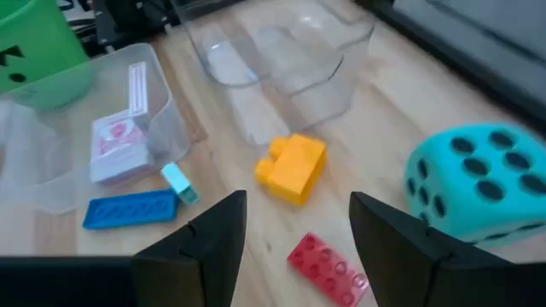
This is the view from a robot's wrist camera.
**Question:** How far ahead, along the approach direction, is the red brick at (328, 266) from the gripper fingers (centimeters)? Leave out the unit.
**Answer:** 8.6

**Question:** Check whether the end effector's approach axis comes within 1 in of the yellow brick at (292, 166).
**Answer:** nope

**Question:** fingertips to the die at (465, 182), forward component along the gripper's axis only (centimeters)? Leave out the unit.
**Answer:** 7.8

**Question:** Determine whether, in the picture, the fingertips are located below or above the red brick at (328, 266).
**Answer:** above

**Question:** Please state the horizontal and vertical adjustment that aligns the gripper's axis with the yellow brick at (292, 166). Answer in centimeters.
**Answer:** right by 0.8 and down by 5.3

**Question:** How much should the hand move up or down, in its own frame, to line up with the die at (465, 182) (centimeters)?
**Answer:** down by 3.1

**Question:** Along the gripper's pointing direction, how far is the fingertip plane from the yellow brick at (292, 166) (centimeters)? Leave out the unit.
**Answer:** 15.9

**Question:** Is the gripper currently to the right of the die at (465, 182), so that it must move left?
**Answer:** nope

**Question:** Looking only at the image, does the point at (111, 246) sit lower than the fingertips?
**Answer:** yep

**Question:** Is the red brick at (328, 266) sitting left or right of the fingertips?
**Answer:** right

